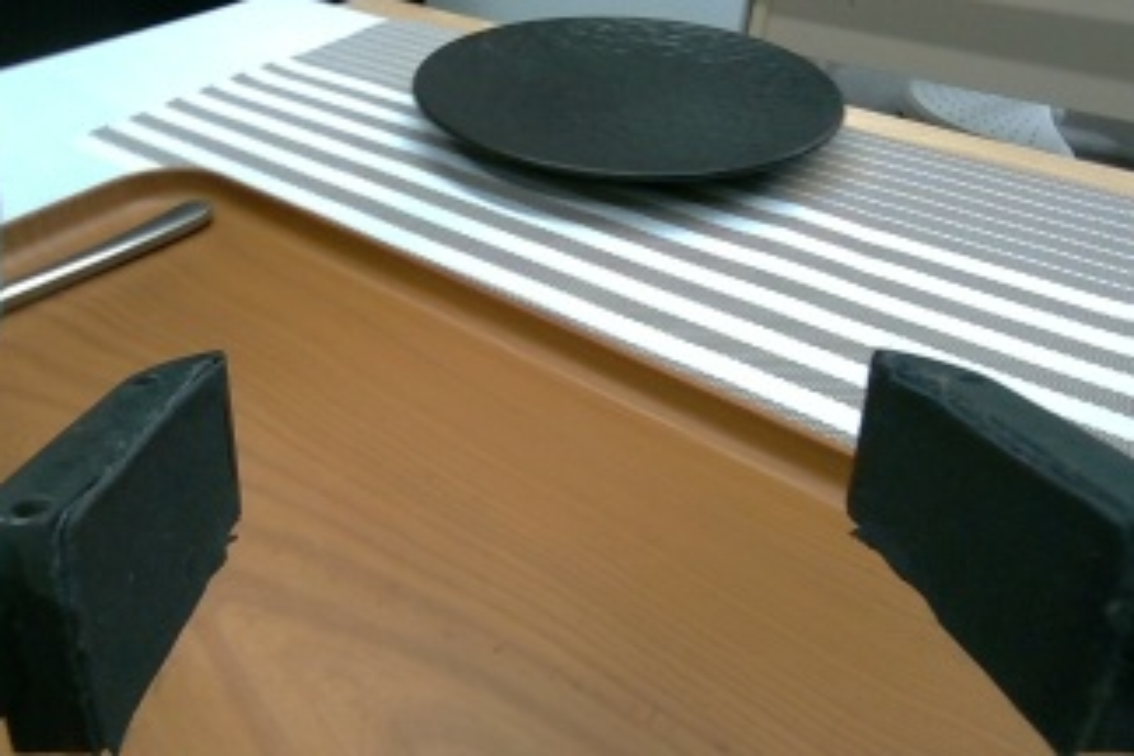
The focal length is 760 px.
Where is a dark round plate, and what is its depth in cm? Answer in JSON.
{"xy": [600, 99], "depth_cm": 39.6}
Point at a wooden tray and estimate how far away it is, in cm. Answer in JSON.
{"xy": [547, 572], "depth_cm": 18.1}
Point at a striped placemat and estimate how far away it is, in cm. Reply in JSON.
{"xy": [904, 246], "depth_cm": 29.9}
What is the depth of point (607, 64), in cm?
42.6
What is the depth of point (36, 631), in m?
0.062
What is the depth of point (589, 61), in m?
0.428
